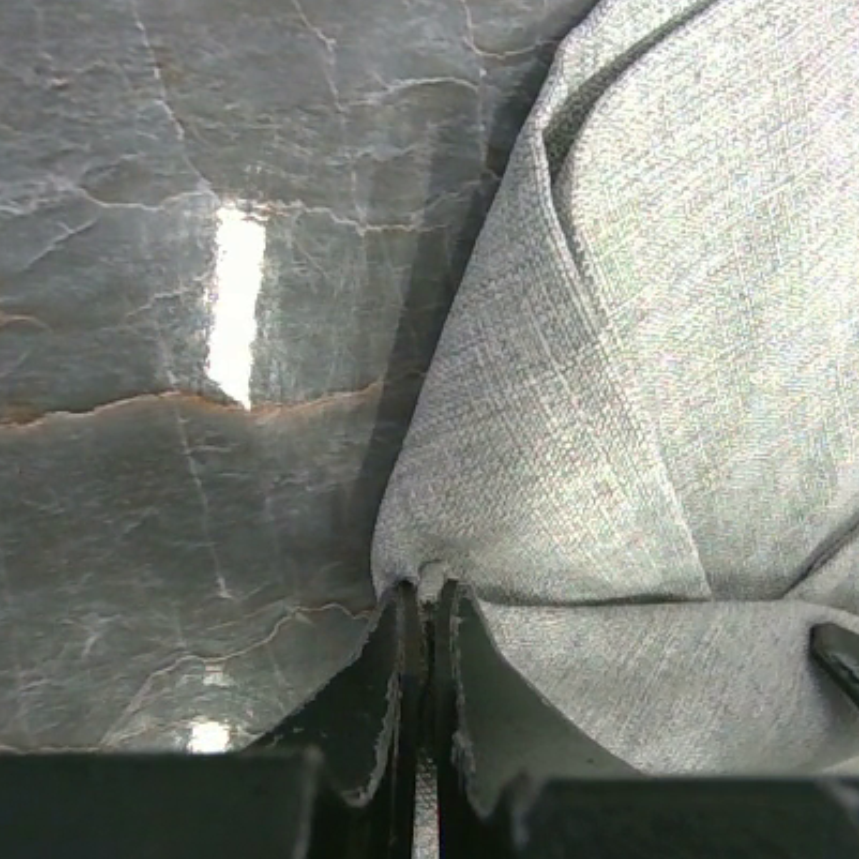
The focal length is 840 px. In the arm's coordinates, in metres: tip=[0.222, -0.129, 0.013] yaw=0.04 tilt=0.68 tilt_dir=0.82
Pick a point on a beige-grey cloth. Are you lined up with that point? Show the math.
Beige-grey cloth: pixel (774, 371)
Spot straight below the gripper: (411, 589)
Error right in the image ≈ 0.087 m
Error up in the image ≈ 0.030 m
Image right, in the arm's axes = (cos(yaw), sin(yaw)) = (cos(0.04), sin(0.04)) = (0.999, 0.040)
Image up, in the arm's axes = (-sin(yaw), cos(yaw)) = (-0.040, 0.999)
Move = error right × image right + error up × image up = 0.087 × (0.999, 0.040) + 0.030 × (-0.040, 0.999) = (0.086, 0.033) m
Target = tip + move = (0.222, -0.129) + (0.086, 0.033) = (0.308, -0.096) m
Distance to move = √(0.086² + 0.033²) = 0.092 m
Lined up (within 0.02 m)? 0.092 ≥ 0.02, so no
